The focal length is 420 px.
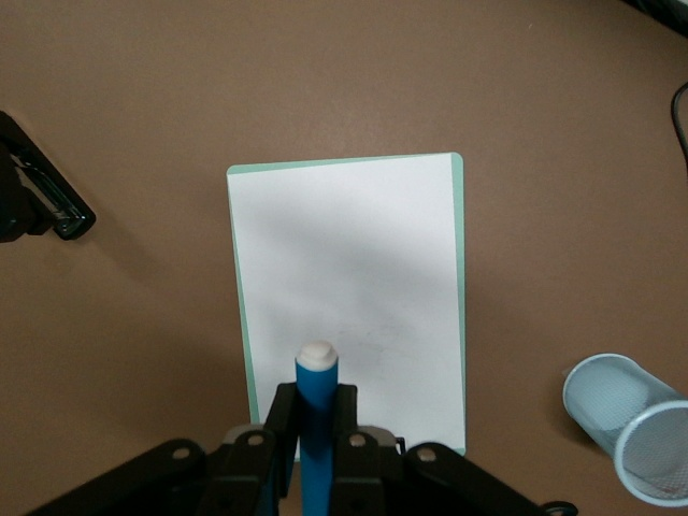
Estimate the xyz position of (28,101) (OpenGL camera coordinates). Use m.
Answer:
(-0.305, 0.152, -0.395)

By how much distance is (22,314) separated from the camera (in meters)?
0.430

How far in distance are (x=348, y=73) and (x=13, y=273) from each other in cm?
39.3

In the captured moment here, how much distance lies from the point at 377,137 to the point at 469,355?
231 mm

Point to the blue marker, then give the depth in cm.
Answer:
(318,407), 15.1 cm

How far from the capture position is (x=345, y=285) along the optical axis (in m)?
0.407

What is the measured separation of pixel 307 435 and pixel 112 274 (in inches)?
13.70

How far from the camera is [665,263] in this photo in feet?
1.282

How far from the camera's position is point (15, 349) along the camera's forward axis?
1.433 feet

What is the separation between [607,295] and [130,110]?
1.608 feet

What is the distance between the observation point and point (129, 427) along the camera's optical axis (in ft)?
1.460

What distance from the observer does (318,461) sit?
6.21 inches

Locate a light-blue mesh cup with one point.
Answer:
(629, 426)

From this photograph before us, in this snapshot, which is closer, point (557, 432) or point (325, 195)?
point (325, 195)

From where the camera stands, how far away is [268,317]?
416 mm

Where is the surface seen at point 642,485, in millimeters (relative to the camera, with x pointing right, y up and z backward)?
(242, -185, -338)

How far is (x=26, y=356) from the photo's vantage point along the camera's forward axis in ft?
1.436

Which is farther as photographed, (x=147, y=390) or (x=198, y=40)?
(x=147, y=390)
